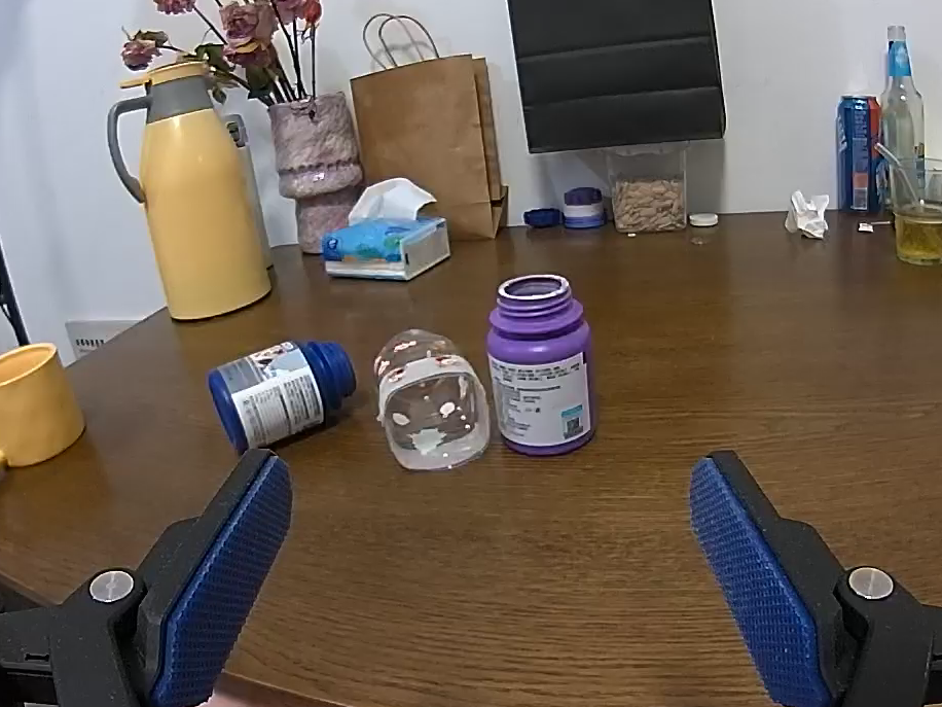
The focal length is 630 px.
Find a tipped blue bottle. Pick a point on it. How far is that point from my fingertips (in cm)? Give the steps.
Where the fingertips would meet: at (496, 459), depth ≈ 12.9 cm
Tipped blue bottle: at (281, 392), depth ≈ 40.1 cm
Forward = object depth − fingertip depth = 40.1 − 12.9 = 27.2 cm
Right of the fingertips ≈ -14.1 cm
Down from the fingertips ≈ 3.5 cm
Straight-line distance = √(forward² + right² + down²) = √(27.2² + (-14.1)² + 3.5²) = 30.8 cm
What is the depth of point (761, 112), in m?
0.821
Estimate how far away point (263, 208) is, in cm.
105.1
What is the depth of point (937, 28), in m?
0.694
